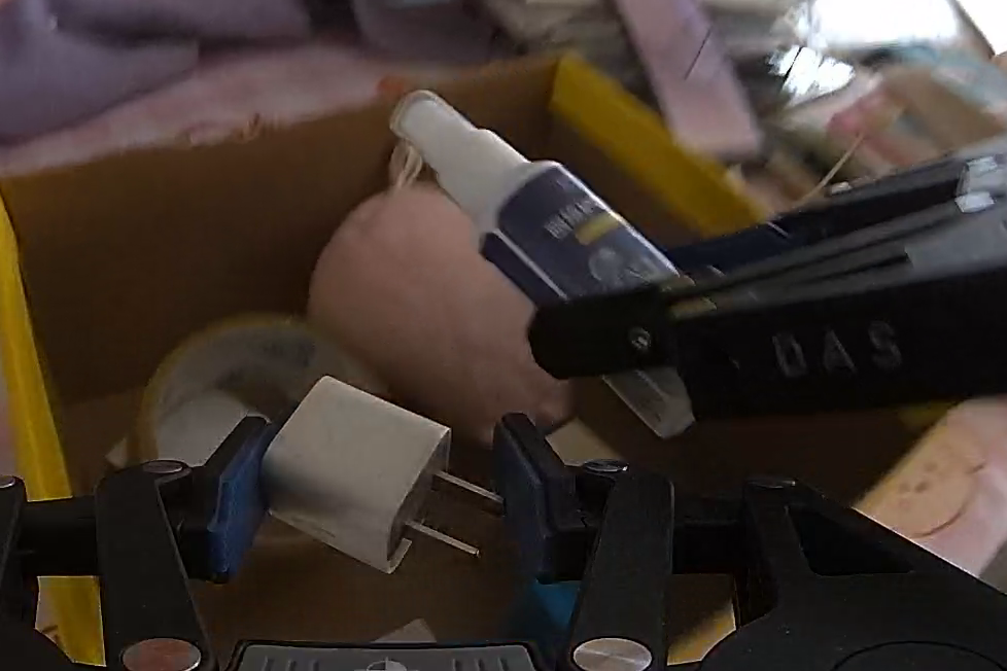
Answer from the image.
> Which side of centre, left or right, is the only one the white plug adapter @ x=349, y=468 is present in?
A) right
B) left
B
> Splitting the picture with one vertical line so the small white spray bottle @ x=550, y=236 and the white plug adapter land on different sides, which side gets the small white spray bottle @ x=550, y=236: right or left?
A) left
B) right
B
> If this image were a map with north pointing up, which of the white plug adapter or the small white spray bottle @ x=550, y=236 would lie further north?
A) the small white spray bottle
B) the white plug adapter
A
> Trimming the image upward from its lower edge, which of the small white spray bottle @ x=550, y=236 or the white plug adapter is the last to be trimmed off?
A) the small white spray bottle
B) the white plug adapter
A
